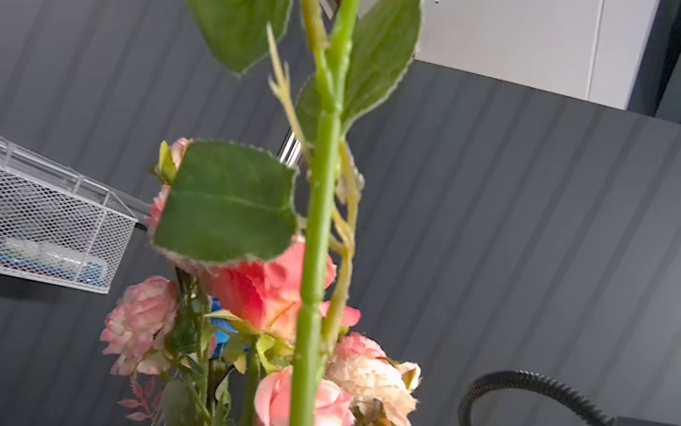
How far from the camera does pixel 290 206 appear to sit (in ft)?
0.35

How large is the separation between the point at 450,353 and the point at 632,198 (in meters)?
0.35

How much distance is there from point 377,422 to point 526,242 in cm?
55.9

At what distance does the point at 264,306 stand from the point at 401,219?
0.70 metres

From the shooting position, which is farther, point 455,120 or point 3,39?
point 455,120

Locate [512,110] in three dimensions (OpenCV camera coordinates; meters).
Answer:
(0.288, -0.155, 0.873)

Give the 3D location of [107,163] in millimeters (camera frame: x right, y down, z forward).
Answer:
(-352, -67, 682)

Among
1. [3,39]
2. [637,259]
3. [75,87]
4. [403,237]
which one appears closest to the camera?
[3,39]

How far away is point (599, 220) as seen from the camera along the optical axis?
2.541ft

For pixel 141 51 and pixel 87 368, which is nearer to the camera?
pixel 141 51

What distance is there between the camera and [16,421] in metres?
0.67

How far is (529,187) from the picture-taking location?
0.83 m

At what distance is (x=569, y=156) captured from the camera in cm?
81.6

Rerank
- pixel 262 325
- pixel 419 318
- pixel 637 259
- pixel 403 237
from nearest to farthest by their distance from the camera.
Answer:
pixel 262 325 < pixel 637 259 < pixel 419 318 < pixel 403 237

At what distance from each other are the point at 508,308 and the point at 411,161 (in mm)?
308

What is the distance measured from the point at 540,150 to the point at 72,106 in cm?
72.3

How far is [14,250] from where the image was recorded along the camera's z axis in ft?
1.70

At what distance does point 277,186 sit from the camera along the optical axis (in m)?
0.11

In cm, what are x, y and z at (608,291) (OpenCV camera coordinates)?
(40.0, 11.7, 74.4)

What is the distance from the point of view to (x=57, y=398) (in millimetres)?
730

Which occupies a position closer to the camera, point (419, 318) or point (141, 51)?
point (141, 51)

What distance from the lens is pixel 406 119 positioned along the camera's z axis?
0.95m

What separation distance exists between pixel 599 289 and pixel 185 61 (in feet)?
2.35
